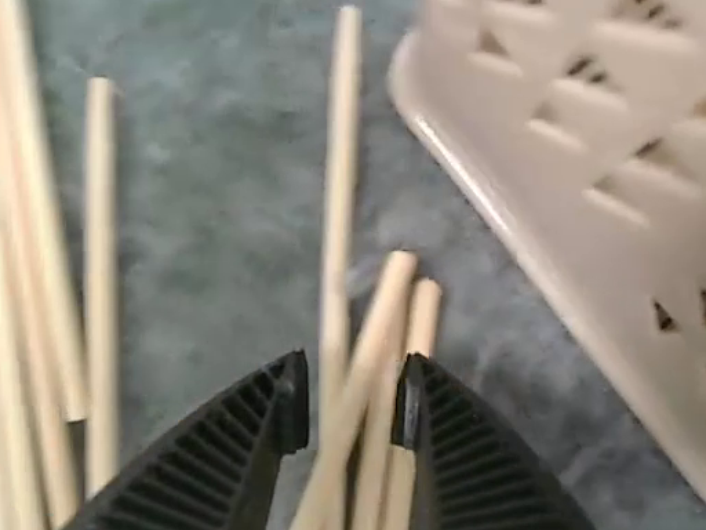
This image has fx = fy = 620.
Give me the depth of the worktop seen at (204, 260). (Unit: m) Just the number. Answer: 0.15
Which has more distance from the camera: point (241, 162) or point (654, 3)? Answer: point (241, 162)
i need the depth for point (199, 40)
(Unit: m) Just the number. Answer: 0.16
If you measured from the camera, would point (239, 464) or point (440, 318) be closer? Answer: point (239, 464)
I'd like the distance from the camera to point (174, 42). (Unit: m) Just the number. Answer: 0.16
